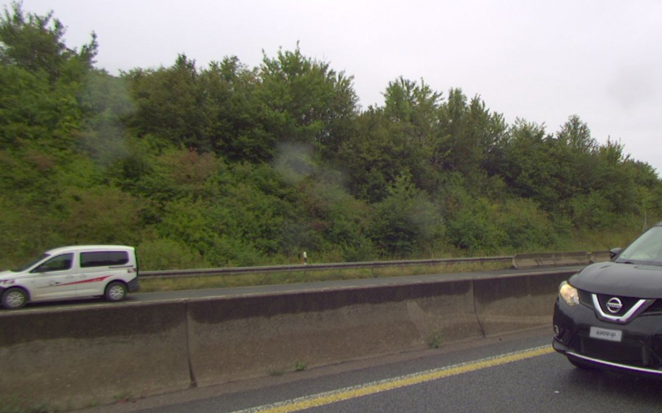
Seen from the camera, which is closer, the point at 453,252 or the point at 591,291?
the point at 591,291

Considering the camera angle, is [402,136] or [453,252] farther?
[402,136]

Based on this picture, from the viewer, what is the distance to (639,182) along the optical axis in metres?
65.3

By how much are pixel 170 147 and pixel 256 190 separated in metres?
5.11

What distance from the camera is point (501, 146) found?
49.6 m

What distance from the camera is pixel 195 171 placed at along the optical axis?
30.7 metres

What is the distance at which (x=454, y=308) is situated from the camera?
754cm

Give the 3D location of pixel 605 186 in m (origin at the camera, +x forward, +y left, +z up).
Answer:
(55.87, -28.57, 2.07)

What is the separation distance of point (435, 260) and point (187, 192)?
13.5 meters

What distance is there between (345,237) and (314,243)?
2199mm

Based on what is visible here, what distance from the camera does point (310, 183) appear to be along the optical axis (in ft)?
114

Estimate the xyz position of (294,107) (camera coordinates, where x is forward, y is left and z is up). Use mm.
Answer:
(39821, 2356, 6542)

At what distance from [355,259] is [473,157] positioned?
18.9m

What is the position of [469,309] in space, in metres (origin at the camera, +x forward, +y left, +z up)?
(7.69, -1.93, -1.38)

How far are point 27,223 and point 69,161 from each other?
523 centimetres

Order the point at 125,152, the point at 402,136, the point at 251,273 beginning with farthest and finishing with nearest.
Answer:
the point at 402,136
the point at 125,152
the point at 251,273

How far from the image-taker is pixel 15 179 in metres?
28.7

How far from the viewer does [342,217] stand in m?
32.8

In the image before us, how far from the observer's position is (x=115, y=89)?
33.1m

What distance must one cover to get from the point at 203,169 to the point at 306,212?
594cm

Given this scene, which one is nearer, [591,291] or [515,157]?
[591,291]

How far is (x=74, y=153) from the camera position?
31221 mm

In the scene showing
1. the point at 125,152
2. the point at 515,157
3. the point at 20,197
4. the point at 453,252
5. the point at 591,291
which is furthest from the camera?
the point at 515,157
